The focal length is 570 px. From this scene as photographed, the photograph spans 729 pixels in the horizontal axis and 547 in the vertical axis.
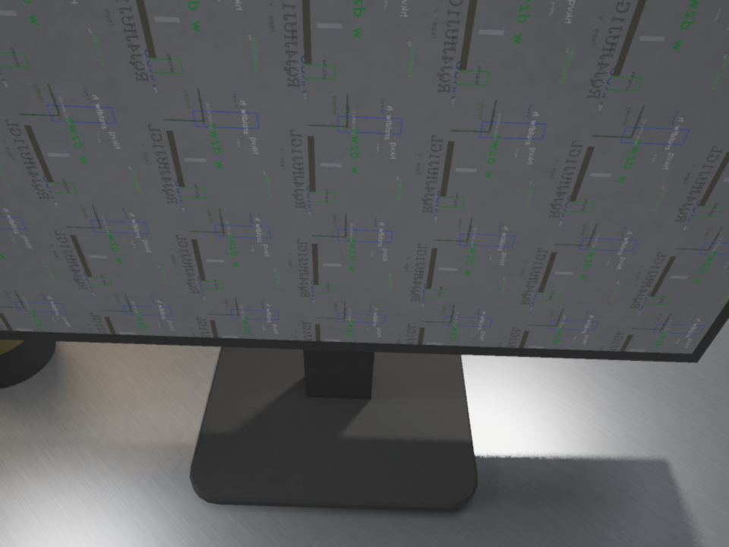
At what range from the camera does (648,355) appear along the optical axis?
1.376 feet

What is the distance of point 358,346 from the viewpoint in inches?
16.42

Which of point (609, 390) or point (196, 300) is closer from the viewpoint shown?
point (196, 300)

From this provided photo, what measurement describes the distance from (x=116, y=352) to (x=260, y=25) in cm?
36.7

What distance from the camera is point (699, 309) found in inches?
15.11

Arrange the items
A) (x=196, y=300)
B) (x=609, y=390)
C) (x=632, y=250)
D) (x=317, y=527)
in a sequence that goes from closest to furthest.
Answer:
(x=632, y=250), (x=196, y=300), (x=317, y=527), (x=609, y=390)

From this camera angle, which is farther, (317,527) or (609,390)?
(609,390)

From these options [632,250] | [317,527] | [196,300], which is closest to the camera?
[632,250]

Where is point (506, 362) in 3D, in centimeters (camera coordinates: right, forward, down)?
(13.2, 52.6, 8.3)

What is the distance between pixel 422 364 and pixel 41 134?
1.125 ft

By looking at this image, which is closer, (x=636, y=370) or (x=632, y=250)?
(x=632, y=250)

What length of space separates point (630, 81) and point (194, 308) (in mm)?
296

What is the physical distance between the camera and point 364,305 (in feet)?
1.268

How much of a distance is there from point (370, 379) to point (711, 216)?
0.868ft

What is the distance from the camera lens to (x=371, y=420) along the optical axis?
46.5 cm

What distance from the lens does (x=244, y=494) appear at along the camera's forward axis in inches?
16.39

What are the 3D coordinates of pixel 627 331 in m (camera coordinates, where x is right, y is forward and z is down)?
(0.186, 0.400, 0.041)

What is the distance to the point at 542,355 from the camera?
16.56 inches

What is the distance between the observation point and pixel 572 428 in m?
0.478

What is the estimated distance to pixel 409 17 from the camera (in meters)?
0.256

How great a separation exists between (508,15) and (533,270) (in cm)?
16.2

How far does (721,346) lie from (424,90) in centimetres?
44.5

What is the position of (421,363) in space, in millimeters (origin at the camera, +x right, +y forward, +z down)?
(52, 509, 81)
